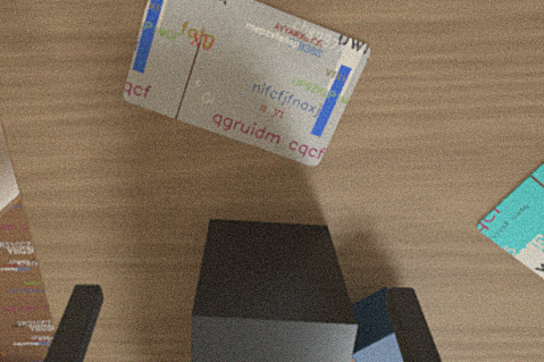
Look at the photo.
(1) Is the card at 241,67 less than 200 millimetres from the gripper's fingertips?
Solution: Yes.
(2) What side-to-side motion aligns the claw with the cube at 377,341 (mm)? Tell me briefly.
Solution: Something like 57 millimetres to the right.
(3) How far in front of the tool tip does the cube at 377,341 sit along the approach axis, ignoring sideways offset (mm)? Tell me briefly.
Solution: Approx. 18 millimetres.
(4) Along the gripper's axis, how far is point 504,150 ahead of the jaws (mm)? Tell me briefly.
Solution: Estimated 60 millimetres.
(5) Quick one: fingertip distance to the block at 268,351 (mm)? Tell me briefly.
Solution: The fingertips are 22 millimetres from the block at 268,351.
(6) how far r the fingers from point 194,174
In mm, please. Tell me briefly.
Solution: The gap is 63 millimetres.
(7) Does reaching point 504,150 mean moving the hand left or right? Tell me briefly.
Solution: That's right.
